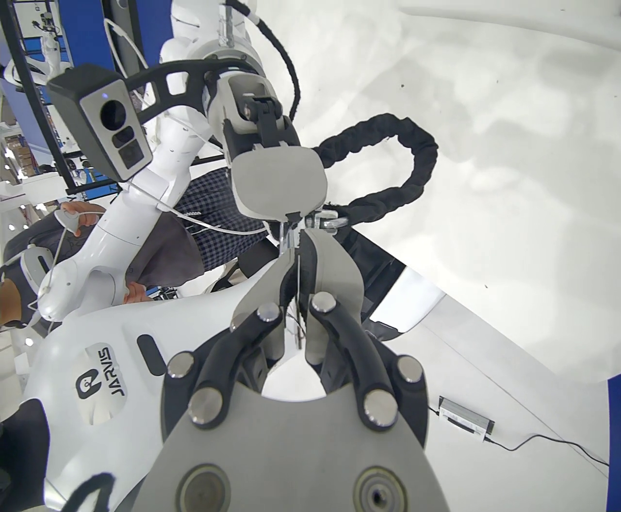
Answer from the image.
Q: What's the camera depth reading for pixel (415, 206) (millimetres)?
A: 438 millimetres, roughly.
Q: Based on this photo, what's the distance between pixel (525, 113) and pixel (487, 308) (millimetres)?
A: 326 millimetres or so.
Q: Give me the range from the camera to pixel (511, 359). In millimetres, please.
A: 1002 millimetres from the camera.
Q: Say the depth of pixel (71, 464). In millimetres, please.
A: I'd estimate 247 millimetres.
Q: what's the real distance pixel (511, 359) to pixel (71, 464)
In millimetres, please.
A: I get 1487 millimetres.
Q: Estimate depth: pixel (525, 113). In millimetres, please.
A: Around 280 millimetres.
